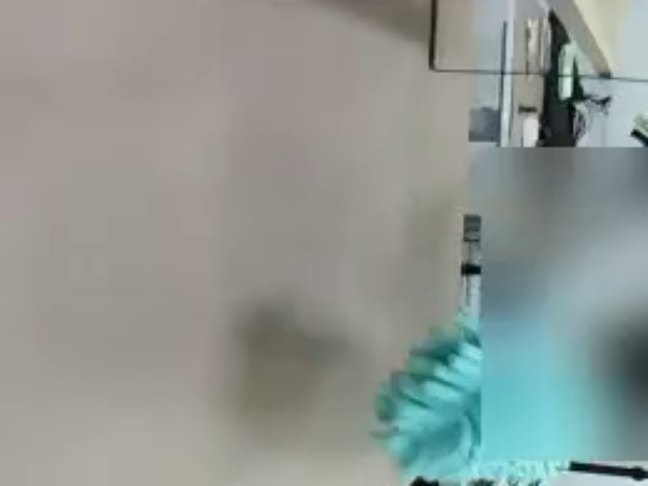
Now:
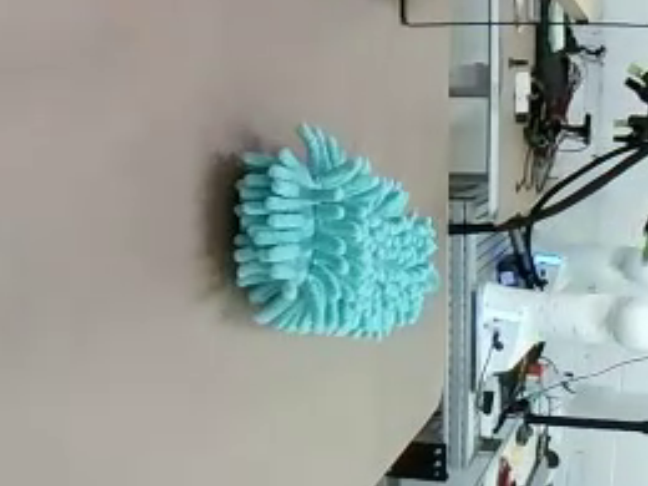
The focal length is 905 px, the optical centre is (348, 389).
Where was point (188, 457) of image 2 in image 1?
[219, 479]
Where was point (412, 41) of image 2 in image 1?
[437, 87]
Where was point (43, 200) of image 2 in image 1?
[107, 221]
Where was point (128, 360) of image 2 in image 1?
[172, 381]
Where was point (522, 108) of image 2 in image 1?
[528, 152]
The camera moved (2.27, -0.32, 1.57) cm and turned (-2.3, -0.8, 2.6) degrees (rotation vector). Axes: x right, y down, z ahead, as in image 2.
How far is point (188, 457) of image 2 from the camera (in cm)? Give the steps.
In image 1: (219, 479)
Lens distortion: small
Corrected for the turn = (219, 479) rotated by (2.3, 0.8, -2.6) degrees = (236, 448)
Disparity in x = 236 − 188 = 48 px
Pixels from centre = 236 − 348 = -112 px
Depth = (focal length × move right − pixels from centre × move ahead) / disparity = (905 × 2.27 − (-112) × 1.57) / 48 = (2054.35 − (-175.84)) / 48 = 2230.19 / 48 = 46.5 cm
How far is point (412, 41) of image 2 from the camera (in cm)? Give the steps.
In image 1: (437, 87)
Lens distortion: too large to triangulate
Estimated depth ≈ 76.9 cm
